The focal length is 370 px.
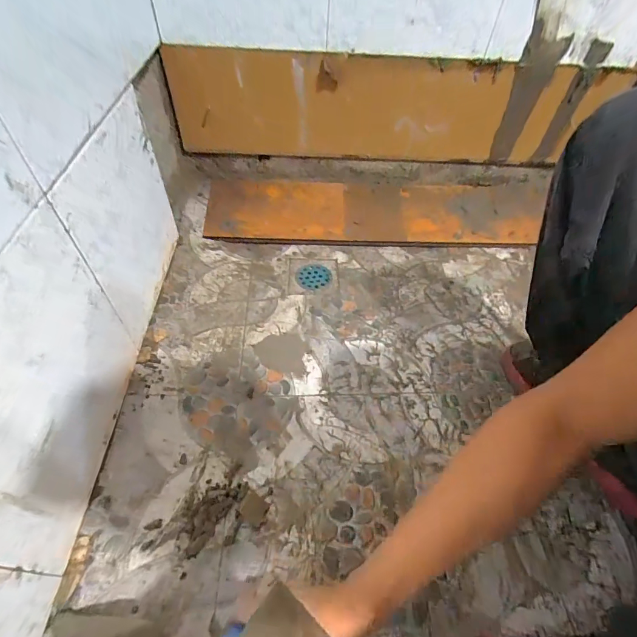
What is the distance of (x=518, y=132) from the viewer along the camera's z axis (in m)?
0.813

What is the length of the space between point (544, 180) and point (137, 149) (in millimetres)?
869

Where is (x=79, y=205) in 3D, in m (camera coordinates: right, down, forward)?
(-0.277, -0.130, 0.426)

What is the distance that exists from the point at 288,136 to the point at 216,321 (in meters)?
0.543

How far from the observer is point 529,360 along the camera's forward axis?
59.6 cm

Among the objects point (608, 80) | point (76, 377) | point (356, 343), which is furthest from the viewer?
point (608, 80)

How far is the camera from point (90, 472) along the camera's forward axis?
459 millimetres

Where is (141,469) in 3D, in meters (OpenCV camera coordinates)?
(-0.241, 0.206, 0.500)

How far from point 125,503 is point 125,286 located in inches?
11.71

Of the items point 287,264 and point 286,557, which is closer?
point 286,557

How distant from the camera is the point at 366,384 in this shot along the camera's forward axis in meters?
0.605

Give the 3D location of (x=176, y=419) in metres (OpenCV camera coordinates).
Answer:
(-0.211, 0.151, 0.548)

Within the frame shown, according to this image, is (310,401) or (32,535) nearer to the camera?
(32,535)

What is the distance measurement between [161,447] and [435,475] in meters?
0.387

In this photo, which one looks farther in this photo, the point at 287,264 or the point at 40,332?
the point at 287,264

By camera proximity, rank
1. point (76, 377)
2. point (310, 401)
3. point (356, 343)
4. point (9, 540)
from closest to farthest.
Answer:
1. point (9, 540)
2. point (76, 377)
3. point (310, 401)
4. point (356, 343)

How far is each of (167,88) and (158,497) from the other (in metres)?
0.760

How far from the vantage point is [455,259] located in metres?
0.792

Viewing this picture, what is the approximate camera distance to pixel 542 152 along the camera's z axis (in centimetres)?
84.1

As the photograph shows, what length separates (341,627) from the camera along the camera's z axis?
1.023 feet

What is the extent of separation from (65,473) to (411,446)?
442 mm

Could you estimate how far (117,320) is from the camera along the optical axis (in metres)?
0.527

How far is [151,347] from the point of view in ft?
2.004
